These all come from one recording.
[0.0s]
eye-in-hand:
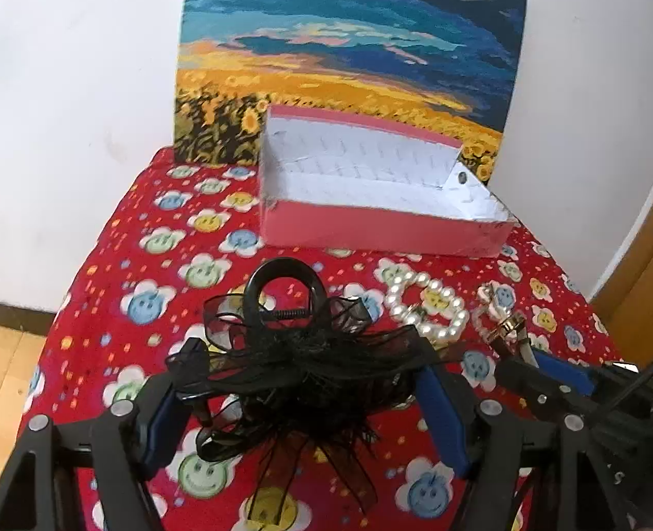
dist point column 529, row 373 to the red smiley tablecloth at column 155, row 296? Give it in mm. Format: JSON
{"result_mm": 245}

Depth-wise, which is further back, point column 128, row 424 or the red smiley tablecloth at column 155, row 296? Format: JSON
{"result": "red smiley tablecloth at column 155, row 296"}

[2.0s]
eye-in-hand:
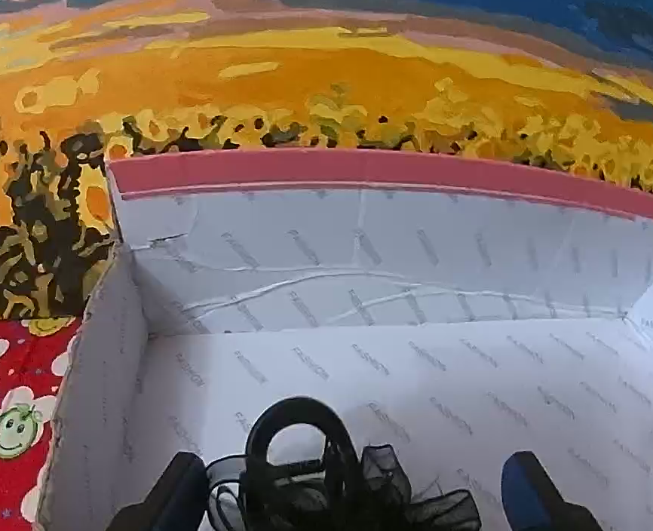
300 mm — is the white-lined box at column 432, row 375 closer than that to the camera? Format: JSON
{"result": true}

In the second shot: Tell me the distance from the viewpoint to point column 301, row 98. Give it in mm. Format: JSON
{"result_mm": 182}

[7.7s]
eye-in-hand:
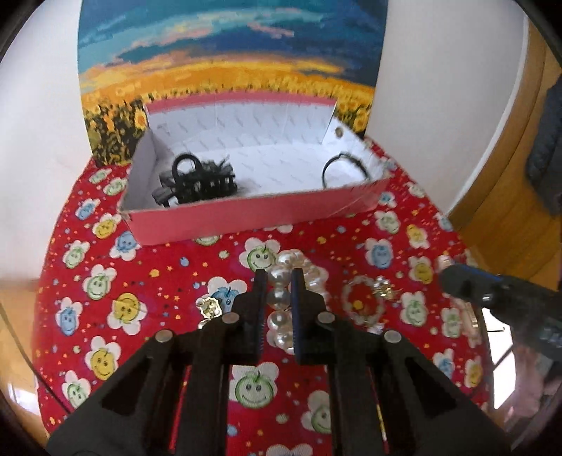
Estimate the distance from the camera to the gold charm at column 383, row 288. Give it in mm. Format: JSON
{"result_mm": 181}

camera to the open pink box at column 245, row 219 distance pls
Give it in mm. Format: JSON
{"result_mm": 191}

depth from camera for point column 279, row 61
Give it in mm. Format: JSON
{"result_mm": 246}

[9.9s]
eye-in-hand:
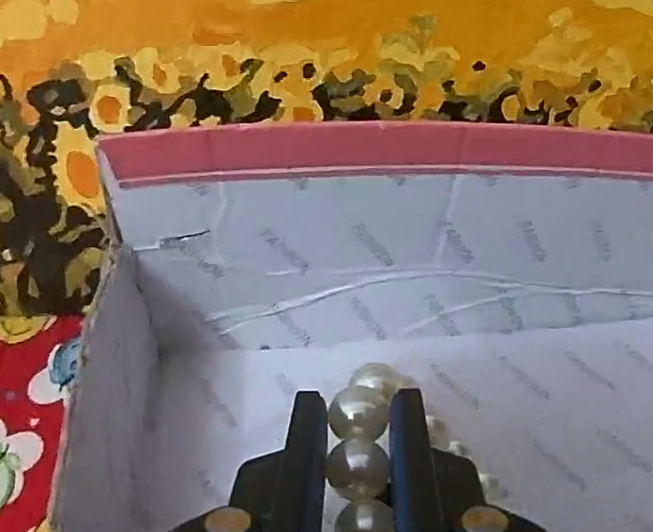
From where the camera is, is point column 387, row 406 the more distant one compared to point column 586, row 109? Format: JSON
{"result": false}

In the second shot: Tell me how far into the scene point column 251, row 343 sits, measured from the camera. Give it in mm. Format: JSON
{"result_mm": 205}

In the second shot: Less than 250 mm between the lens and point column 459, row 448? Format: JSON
{"result": true}

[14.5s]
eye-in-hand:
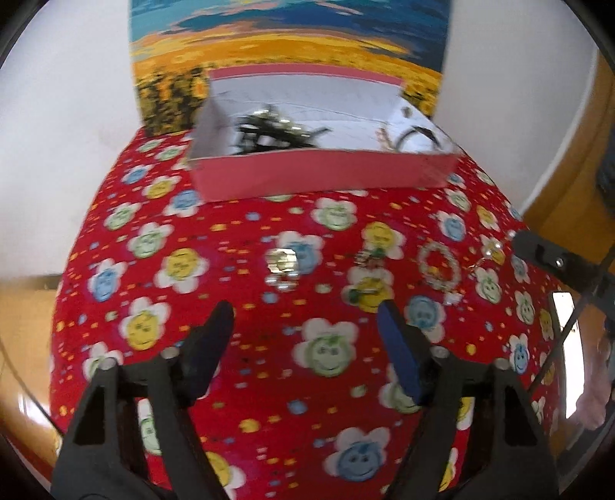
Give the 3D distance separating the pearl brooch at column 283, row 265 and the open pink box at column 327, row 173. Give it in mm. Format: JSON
{"result_mm": 89}

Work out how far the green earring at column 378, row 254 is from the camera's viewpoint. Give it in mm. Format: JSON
{"result_mm": 179}

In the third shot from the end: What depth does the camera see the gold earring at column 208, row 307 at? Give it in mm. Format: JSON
{"result_mm": 153}

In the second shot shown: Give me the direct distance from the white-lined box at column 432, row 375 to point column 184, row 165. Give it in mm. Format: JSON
{"result_mm": 133}

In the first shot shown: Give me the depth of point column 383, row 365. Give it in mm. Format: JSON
{"result_mm": 96}

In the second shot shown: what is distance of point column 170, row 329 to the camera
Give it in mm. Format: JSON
{"result_mm": 204}

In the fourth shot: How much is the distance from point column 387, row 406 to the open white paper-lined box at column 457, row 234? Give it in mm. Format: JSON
{"result_mm": 73}

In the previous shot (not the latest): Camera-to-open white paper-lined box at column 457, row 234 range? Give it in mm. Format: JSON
{"result_mm": 172}

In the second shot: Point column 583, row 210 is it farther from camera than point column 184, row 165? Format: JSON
{"result": true}

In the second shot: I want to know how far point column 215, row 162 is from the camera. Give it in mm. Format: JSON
{"result_mm": 158}

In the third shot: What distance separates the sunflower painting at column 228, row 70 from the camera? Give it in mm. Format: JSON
{"result_mm": 237}

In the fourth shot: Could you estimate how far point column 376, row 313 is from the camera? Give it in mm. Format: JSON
{"result_mm": 195}

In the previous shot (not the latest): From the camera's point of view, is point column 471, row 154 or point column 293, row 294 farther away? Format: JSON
{"result": "point column 293, row 294"}

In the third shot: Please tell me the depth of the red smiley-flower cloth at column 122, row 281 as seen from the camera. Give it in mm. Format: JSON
{"result_mm": 153}

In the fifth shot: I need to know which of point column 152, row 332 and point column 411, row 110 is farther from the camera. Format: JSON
{"result": "point column 411, row 110"}

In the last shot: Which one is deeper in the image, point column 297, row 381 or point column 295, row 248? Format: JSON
{"result": "point column 295, row 248"}

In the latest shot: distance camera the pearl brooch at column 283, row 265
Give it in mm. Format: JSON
{"result_mm": 166}

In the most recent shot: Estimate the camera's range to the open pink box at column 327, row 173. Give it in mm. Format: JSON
{"result_mm": 196}

